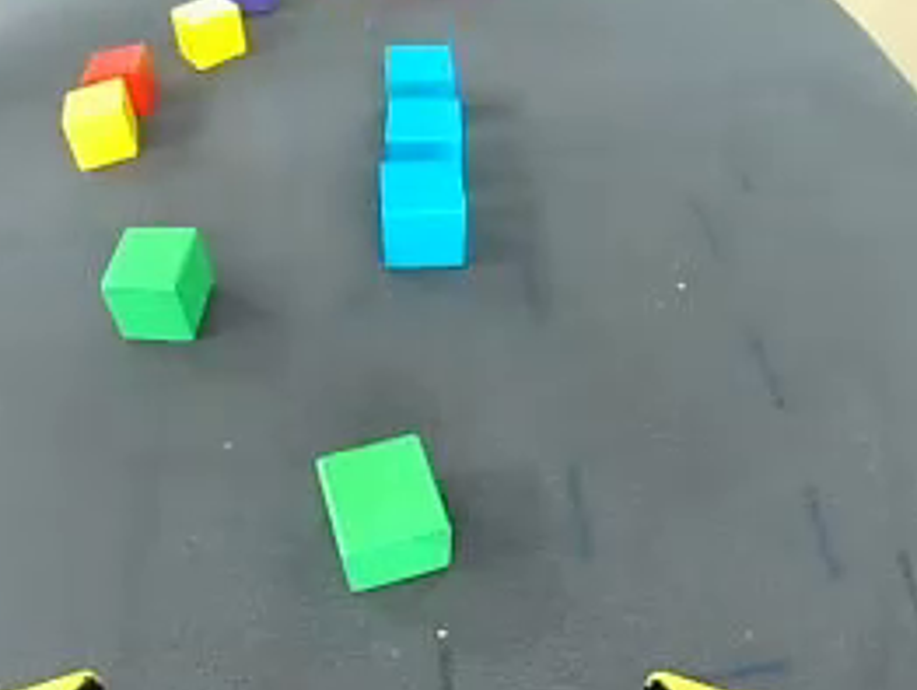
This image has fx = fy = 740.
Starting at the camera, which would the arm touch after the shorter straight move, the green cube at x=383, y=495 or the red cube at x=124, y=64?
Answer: The green cube
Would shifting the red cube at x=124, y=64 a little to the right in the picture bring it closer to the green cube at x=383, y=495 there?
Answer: Yes
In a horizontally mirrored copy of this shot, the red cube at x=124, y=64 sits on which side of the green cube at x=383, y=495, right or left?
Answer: Right
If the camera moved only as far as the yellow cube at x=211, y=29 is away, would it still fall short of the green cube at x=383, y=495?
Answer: No
